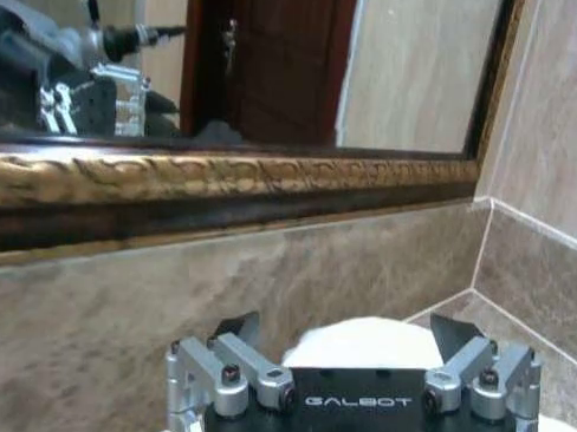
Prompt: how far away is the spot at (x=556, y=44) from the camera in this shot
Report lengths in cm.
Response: Roughly 51.7 cm

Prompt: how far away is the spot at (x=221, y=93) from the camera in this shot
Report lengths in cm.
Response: Roughly 126.1 cm

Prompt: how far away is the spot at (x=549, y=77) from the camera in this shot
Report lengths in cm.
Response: Roughly 52.4 cm

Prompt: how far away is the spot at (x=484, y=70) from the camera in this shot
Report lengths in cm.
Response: Roughly 48.0 cm

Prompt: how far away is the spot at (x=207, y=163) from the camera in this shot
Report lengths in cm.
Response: Roughly 28.8 cm

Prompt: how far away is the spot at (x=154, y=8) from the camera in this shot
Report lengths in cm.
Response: Roughly 143.6 cm

